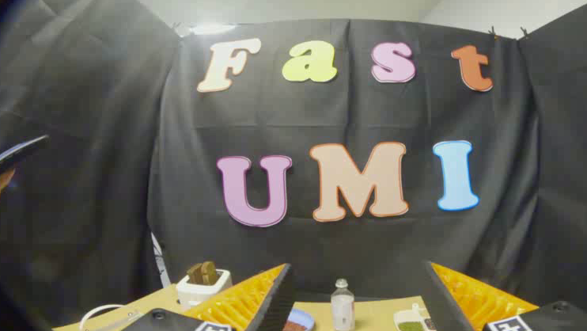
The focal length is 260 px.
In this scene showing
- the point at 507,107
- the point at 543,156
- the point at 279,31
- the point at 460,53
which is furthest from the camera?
the point at 279,31

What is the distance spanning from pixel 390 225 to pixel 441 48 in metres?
0.997

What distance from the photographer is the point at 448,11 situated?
1.805 metres

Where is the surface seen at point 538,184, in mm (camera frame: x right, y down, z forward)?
(1036, 97, 745)

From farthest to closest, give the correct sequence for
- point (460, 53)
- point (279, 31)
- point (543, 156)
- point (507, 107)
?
point (279, 31) > point (460, 53) > point (507, 107) > point (543, 156)

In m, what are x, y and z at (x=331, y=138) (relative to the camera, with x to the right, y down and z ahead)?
(0.147, -0.119, 1.001)

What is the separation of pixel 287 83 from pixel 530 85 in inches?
47.74

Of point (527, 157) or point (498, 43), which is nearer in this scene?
point (527, 157)

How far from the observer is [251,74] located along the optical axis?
45.12 inches

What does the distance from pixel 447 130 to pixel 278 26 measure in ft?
3.448

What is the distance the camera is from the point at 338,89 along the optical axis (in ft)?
3.439

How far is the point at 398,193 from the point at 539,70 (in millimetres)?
1053

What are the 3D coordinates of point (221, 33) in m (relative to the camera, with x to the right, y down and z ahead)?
(-0.463, -0.833, 1.259)

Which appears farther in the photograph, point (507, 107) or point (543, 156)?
point (507, 107)

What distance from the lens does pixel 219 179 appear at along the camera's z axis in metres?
1.051

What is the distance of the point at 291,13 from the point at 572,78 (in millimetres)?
2741

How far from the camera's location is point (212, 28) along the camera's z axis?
1289 millimetres

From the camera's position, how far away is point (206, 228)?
1015 mm

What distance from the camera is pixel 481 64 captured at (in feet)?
3.086

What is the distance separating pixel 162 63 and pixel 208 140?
0.600 meters

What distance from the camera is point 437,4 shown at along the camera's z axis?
203.3cm

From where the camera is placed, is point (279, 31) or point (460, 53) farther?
point (279, 31)

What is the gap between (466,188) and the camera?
83.7 cm
